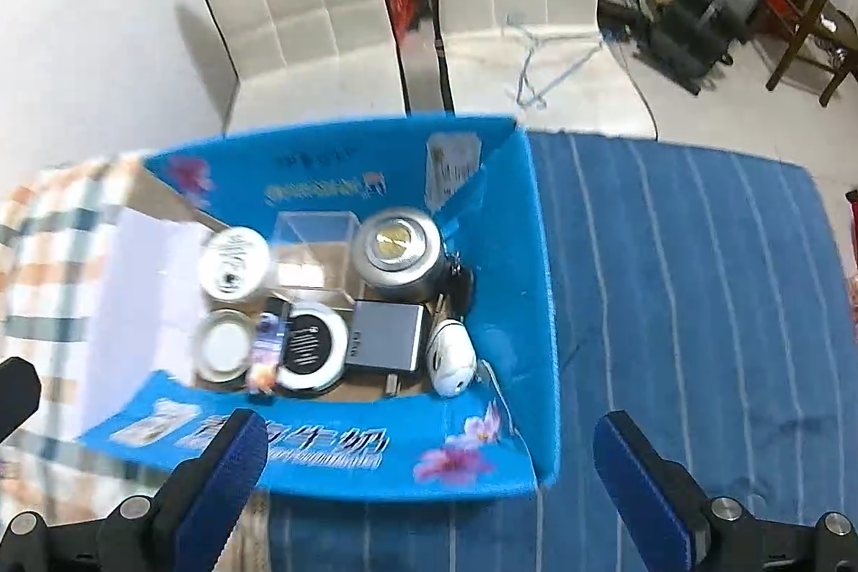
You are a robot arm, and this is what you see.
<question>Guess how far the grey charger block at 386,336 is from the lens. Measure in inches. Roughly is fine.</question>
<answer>13 inches.</answer>
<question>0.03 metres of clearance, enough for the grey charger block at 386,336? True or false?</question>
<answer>False.</answer>
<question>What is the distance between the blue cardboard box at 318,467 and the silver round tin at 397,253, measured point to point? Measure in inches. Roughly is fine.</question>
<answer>6 inches.</answer>
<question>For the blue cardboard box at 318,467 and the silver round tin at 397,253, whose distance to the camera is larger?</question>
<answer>The silver round tin.</answer>
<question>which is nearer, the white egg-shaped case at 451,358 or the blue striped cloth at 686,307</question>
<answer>The white egg-shaped case.</answer>
